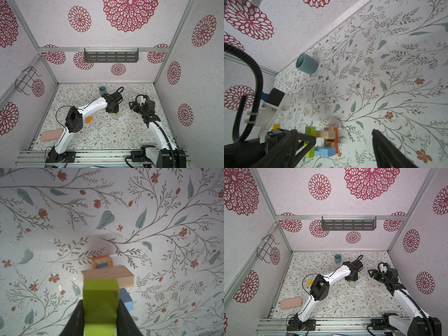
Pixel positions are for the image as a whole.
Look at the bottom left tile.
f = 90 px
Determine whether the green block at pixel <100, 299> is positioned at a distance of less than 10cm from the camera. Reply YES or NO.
YES
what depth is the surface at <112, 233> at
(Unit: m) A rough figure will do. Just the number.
0.16
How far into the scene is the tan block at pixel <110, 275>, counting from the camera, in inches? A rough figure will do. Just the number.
4
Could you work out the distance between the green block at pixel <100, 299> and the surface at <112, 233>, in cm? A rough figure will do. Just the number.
10
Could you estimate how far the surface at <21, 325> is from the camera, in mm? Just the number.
151
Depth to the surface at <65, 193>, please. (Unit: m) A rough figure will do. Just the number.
0.12
